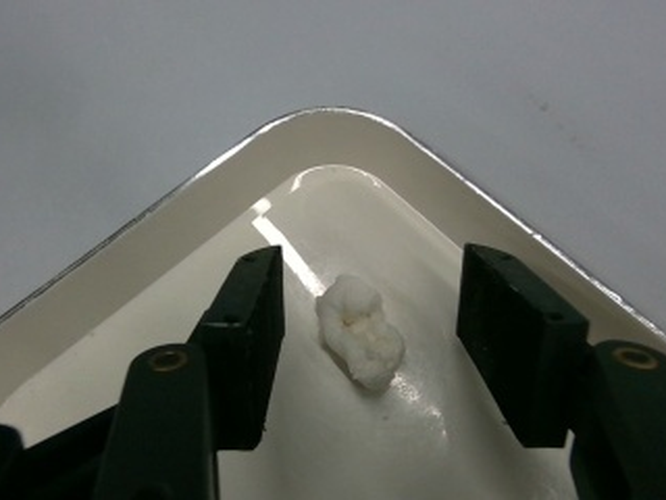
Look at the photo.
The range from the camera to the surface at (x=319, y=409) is 11.0 cm.
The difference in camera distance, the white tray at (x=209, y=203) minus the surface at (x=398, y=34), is -3.9 cm.
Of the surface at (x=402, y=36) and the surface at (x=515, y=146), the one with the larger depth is the surface at (x=402, y=36).
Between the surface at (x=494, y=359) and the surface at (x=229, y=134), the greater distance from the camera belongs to the surface at (x=229, y=134).
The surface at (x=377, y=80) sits 15.7 cm from the camera.
